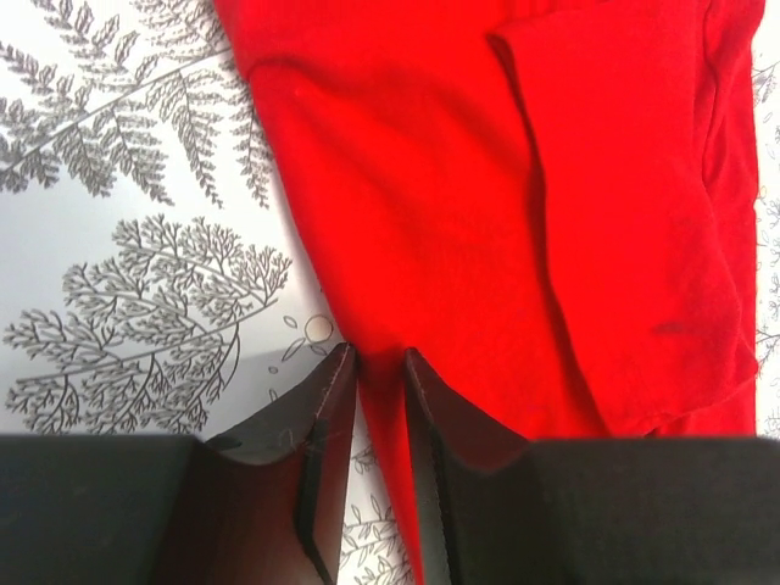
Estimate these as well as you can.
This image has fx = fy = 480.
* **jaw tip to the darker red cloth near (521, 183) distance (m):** 0.08
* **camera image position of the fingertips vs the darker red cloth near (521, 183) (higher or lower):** lower
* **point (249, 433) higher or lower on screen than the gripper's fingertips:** lower
